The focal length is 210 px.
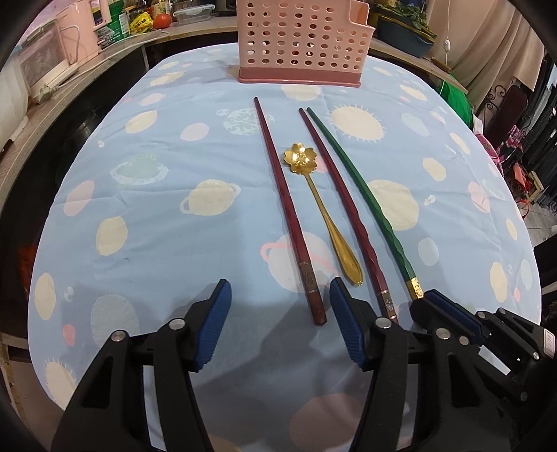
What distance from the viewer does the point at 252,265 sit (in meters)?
0.13

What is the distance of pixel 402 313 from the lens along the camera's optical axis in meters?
0.12

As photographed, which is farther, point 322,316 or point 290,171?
point 290,171

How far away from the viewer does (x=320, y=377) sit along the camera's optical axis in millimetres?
101

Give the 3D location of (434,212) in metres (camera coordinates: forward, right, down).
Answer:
(0.161, 0.145, -0.012)

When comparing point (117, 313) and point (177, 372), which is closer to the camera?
point (177, 372)

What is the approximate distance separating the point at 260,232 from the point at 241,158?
0.236ft

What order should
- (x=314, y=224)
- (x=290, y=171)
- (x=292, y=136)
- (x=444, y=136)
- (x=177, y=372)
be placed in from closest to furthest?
1. (x=177, y=372)
2. (x=314, y=224)
3. (x=290, y=171)
4. (x=292, y=136)
5. (x=444, y=136)

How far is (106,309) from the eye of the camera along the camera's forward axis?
107 millimetres

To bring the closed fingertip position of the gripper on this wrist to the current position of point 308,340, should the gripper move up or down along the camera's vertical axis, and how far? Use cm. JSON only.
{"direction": "down", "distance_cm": 3.3}

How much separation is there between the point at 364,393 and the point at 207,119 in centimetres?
27.4

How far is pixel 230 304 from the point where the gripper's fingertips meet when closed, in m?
0.03

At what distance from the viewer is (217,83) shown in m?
0.24

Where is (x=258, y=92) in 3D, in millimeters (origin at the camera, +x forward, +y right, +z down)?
(230, -26, -167)

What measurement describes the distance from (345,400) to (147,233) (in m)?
0.17

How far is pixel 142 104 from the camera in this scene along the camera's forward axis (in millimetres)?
222

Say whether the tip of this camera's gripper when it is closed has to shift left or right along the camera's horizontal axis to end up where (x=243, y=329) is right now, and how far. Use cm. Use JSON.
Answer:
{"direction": "left", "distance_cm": 2.1}

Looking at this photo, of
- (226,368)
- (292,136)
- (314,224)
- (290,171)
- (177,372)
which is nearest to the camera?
(177,372)

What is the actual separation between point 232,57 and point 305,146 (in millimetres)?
295

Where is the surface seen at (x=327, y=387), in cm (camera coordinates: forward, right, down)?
(9.8, 2.9, 9.6)

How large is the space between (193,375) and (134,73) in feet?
2.39

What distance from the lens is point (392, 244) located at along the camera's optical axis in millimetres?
142

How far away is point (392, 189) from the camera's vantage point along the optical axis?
16.9 centimetres

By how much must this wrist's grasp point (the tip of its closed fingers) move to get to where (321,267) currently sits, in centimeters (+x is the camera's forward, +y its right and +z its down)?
(0.3, 2.8, -0.8)

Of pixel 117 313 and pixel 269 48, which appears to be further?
pixel 269 48

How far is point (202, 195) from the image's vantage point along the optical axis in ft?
0.51

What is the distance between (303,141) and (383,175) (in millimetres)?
80
